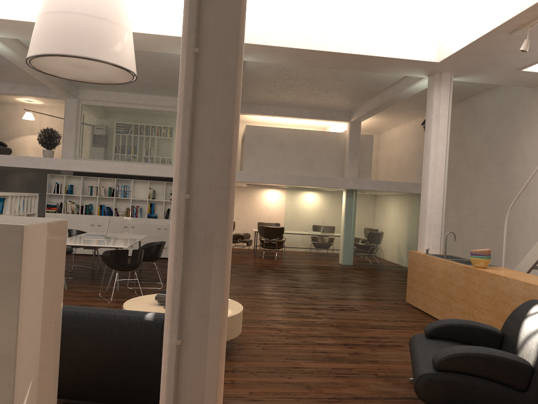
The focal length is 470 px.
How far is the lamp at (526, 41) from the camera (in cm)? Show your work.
Opposite edges: (529, 28), (520, 51)
True size ~ 37.2 cm
Size in the image = sqrt((529 - 520)**2 + (51 - 28)**2) = 25 px
Depth = focal length * true size / size in the image = 470 * 37.2 / 25 = 699.4 cm
